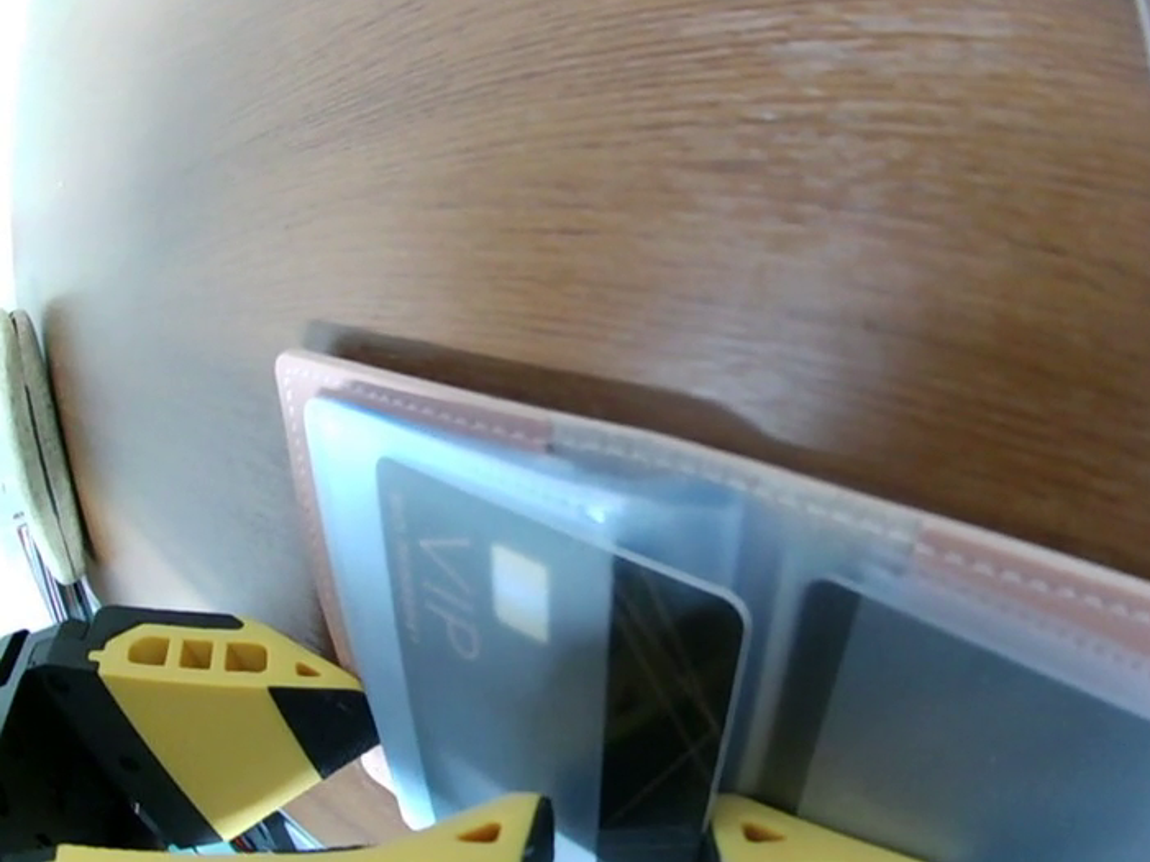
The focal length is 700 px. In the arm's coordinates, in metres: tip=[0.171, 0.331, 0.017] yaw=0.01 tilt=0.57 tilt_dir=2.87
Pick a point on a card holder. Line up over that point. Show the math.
Card holder: pixel (1050, 726)
Where the gripper would land: (659, 803)
Offset right in the picture ~ 0.046 m
Offset up in the picture ~ 0.033 m
Picture right, in the arm's axes = (cos(yaw), sin(yaw)) = (cos(0.01), sin(0.01)) = (1.000, 0.010)
Picture up, in the arm's axes = (-sin(yaw), cos(yaw)) = (-0.010, 1.000)
Move = offset right * picture right + offset up * picture up = 0.046 * (1.000, 0.010) + 0.033 * (-0.010, 1.000) = (0.046, 0.033) m
Goal = tip + move = (0.171, 0.331) + (0.046, 0.033) = (0.217, 0.364) m
Length of the move = sqrt(0.046**2 + 0.033**2) = 0.057 m
Lined up to begin with (within 0.02 m)? 0.057 >= 0.02, so no
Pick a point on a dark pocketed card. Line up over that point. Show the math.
Dark pocketed card: pixel (922, 742)
Where the gripper would land: (659, 803)
Offset right in the picture ~ 0.033 m
Offset up in the picture ~ 0.028 m
Picture right, in the arm's axes = (cos(yaw), sin(yaw)) = (cos(0.01), sin(0.01)) = (1.000, 0.010)
Picture up, in the arm's axes = (-sin(yaw), cos(yaw)) = (-0.010, 1.000)
Move = offset right * picture right + offset up * picture up = 0.033 * (1.000, 0.010) + 0.028 * (-0.010, 1.000) = (0.033, 0.028) m
Goal = tip + move = (0.171, 0.331) + (0.033, 0.028) = (0.204, 0.359) m
Length of the move = sqrt(0.033**2 + 0.028**2) = 0.043 m
Lined up to begin with (within 0.02 m)? 0.043 >= 0.02, so no
